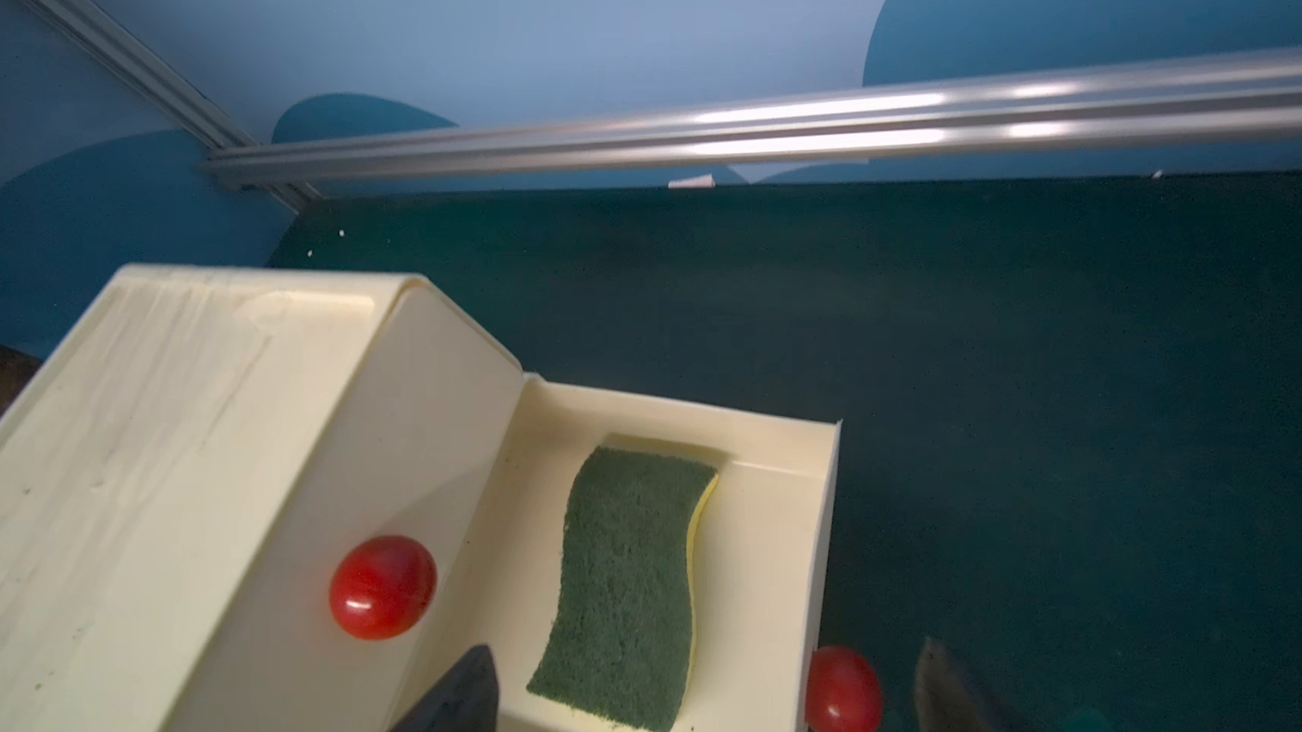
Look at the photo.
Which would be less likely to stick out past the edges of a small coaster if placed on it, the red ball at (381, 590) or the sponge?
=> the red ball
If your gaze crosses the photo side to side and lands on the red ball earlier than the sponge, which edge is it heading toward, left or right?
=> right
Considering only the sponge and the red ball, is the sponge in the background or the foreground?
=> the background
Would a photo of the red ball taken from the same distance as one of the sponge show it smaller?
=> yes
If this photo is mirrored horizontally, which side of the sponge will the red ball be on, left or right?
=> right
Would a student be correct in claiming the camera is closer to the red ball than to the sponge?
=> yes
